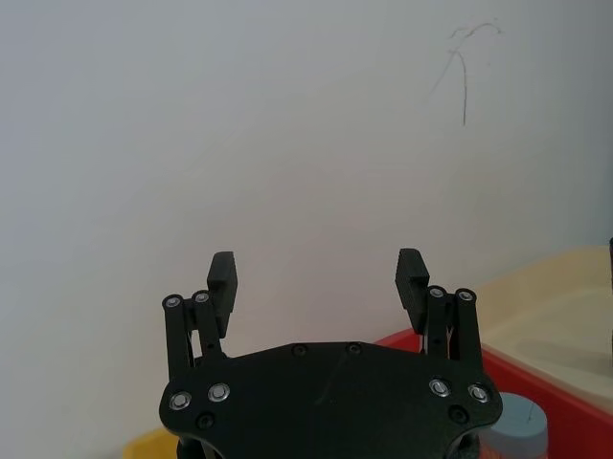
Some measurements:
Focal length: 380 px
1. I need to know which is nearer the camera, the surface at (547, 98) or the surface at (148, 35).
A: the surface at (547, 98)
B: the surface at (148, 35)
B
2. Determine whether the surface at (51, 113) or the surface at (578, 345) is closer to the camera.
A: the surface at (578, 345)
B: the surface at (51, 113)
B
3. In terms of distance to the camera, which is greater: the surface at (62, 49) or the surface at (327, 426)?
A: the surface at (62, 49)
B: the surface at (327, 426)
A
